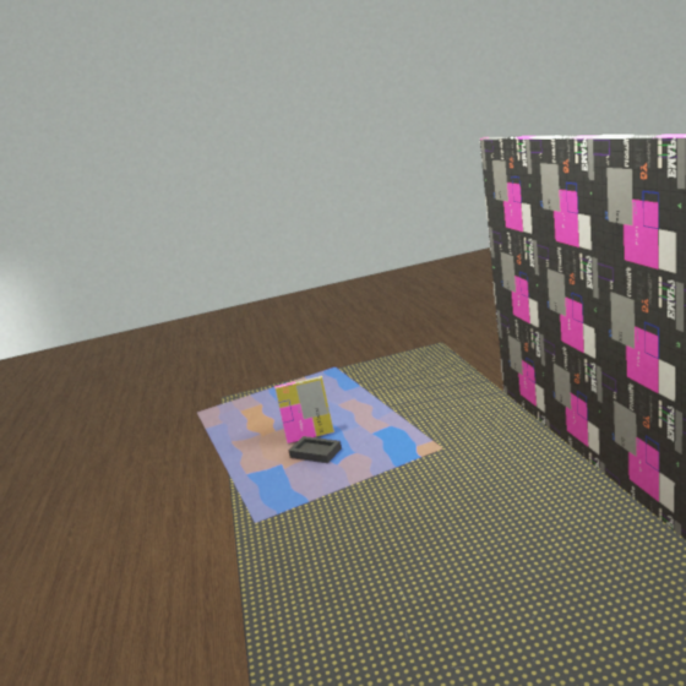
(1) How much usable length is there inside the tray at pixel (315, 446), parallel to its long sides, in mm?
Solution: 61
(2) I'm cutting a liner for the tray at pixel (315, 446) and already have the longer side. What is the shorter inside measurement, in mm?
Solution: 33
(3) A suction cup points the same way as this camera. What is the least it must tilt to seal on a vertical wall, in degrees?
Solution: 20
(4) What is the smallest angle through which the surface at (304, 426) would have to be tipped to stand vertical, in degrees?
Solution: 16
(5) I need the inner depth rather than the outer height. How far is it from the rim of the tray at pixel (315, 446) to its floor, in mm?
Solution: 8
